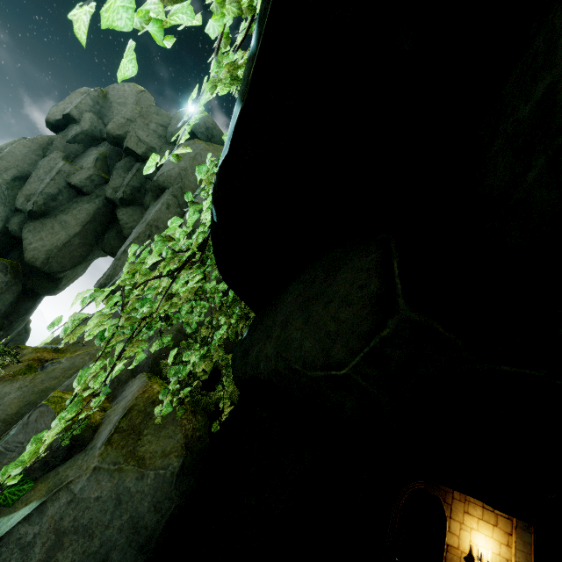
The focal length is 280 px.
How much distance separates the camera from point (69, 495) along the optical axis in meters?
3.32

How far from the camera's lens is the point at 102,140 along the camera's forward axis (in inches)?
604

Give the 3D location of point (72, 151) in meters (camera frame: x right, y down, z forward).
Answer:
(-10.82, -6.72, 14.58)

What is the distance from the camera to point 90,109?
15.2m

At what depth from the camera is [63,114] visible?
1468cm

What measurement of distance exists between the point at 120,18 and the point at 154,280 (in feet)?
7.13

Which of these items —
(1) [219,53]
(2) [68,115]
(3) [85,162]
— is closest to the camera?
(1) [219,53]

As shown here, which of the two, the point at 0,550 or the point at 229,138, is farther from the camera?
the point at 0,550

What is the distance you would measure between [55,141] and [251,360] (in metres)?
18.0

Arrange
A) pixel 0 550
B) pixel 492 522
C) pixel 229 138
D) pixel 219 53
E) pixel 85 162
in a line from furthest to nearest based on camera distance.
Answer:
1. pixel 85 162
2. pixel 492 522
3. pixel 0 550
4. pixel 229 138
5. pixel 219 53

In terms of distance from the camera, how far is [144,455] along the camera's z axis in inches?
147

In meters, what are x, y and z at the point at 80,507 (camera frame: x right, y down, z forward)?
(-2.34, 2.64, 3.28)

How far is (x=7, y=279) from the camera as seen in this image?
11922 mm

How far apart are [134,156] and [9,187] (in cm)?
564

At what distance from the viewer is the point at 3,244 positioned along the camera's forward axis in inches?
500

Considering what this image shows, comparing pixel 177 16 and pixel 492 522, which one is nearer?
pixel 177 16

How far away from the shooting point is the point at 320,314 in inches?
67.6

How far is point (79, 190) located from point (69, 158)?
111 inches

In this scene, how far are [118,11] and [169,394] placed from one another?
4.05 metres

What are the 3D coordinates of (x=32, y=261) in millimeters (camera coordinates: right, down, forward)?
(-10784, -856, 12172)

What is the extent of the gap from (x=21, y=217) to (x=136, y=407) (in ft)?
44.0

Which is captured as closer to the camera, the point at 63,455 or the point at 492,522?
the point at 63,455

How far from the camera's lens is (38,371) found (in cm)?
712
